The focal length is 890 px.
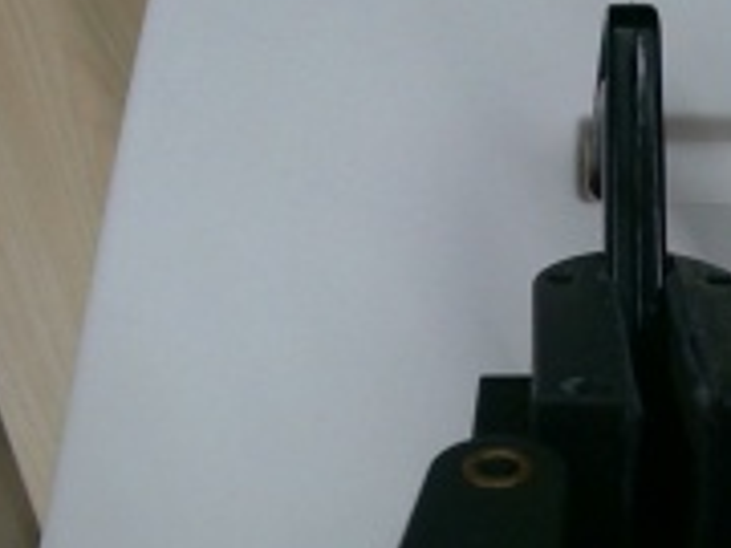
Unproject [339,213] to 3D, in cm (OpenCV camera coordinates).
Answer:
(-0.4, -1.2, 17.4)

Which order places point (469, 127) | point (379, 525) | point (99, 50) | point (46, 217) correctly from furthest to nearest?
point (99, 50) → point (46, 217) → point (469, 127) → point (379, 525)

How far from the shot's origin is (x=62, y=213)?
360 millimetres

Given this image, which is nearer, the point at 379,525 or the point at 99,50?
the point at 379,525

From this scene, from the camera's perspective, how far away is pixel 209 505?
0.516ft

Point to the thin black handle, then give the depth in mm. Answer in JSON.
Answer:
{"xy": [631, 140], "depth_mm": 103}

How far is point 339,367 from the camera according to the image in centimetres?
16.5

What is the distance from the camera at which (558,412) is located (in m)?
0.074

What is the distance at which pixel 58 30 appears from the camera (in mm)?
393

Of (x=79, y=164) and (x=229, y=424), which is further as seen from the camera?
(x=79, y=164)

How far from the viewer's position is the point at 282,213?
0.580 ft

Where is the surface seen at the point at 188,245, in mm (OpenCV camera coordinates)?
(-32, -6, 178)

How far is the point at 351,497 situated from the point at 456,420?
0.072 feet

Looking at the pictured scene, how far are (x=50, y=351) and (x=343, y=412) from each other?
0.678 ft

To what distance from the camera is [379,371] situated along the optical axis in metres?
0.163

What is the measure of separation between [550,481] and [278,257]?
11.2 cm

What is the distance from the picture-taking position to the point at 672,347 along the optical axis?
8.7cm

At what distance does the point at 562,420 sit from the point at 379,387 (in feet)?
0.293
